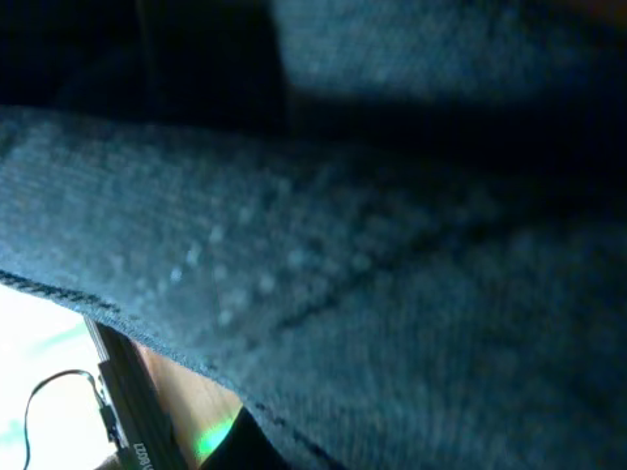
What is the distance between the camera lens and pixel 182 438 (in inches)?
10.85

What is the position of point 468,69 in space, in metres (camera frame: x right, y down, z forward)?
(0.022, -0.024, 0.063)

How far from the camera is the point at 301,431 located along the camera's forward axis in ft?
0.211

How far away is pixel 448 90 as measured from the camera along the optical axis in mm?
64

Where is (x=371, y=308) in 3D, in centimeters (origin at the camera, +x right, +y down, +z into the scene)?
(0.8, 1.0, 5.7)

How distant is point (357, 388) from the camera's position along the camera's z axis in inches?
2.30

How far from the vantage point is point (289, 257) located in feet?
0.197

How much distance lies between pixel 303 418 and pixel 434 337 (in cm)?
2.4

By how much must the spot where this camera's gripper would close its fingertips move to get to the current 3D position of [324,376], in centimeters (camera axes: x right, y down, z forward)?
(0.7, -1.4, -3.5)

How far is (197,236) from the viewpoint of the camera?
0.065m

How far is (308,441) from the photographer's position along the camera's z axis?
0.063 m

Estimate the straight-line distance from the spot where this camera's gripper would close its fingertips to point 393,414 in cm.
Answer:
4.2

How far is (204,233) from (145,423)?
11.40 inches

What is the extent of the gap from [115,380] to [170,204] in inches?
12.02

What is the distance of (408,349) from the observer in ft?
0.182

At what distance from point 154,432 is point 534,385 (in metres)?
0.306

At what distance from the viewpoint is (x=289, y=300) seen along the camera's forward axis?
0.198 feet

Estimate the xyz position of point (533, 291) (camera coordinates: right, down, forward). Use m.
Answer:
(0.026, 0.007, 0.052)
